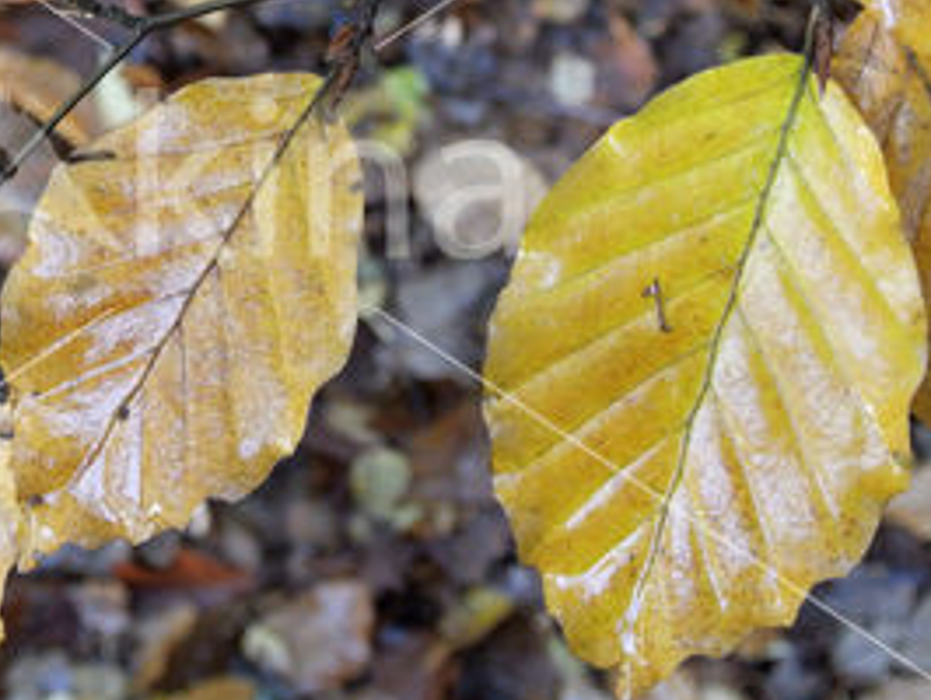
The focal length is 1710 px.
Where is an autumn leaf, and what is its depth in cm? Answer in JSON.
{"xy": [705, 369], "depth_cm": 20.1}
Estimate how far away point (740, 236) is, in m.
0.201
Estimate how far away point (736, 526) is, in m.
0.198
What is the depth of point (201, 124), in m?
0.206
